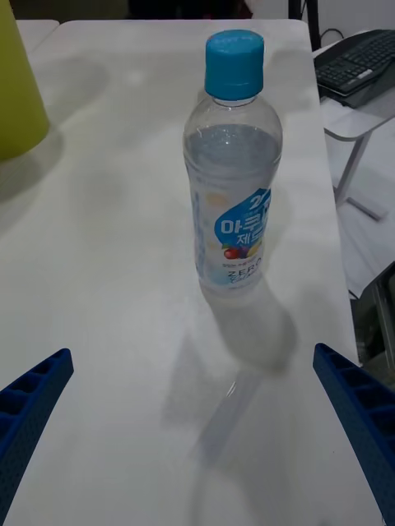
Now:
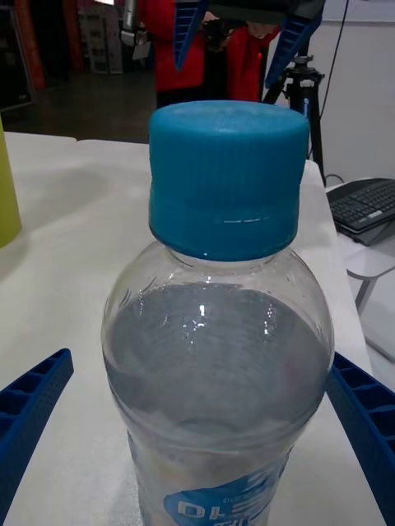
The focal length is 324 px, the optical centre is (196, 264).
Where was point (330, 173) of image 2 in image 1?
[329, 27]
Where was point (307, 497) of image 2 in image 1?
[287, 262]
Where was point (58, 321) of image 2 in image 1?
[110, 189]
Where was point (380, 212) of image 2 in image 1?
[370, 71]
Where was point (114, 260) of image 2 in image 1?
[137, 141]
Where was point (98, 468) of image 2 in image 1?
[164, 263]
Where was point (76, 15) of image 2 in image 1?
out of view
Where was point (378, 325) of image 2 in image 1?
[368, 188]
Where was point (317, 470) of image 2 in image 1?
[293, 250]
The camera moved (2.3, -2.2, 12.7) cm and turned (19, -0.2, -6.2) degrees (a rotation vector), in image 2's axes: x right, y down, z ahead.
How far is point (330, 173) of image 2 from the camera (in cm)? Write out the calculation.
In image 1: (329, 27)
Lens distortion: small
Corrected for the turn = (329, 27) rotated by (-19, 0.2, 6.2) degrees = (326, 176)
Disparity in x = 326 - 330 = -4 px, too small to triangulate
Depth ~ 243.0 cm
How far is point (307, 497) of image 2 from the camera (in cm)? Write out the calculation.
In image 1: (287, 262)
Lens distortion: small
Corrected for the turn = (287, 262) rotated by (-19, 0.2, 6.2) degrees = (287, 384)
Disparity in y = 384 - 497 = -113 px
Pixels from centre = 384 - 264 = 120 px
Depth = (focal length * move down - pixels from centre * move ahead) / disparity = (324 * (-2.2) - 120 * 12.7) / (-113) = (-712.8 - 1524) / (-113) = -2236.8 / (-113) = 19.8 cm
